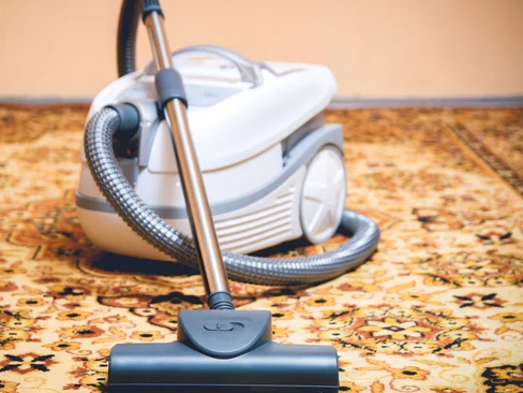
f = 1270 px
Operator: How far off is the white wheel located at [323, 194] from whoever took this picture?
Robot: The depth is 2.10 meters.
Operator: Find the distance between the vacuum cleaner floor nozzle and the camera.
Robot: It's about 1.58 meters away.
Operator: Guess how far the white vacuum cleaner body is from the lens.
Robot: Its depth is about 1.94 meters.
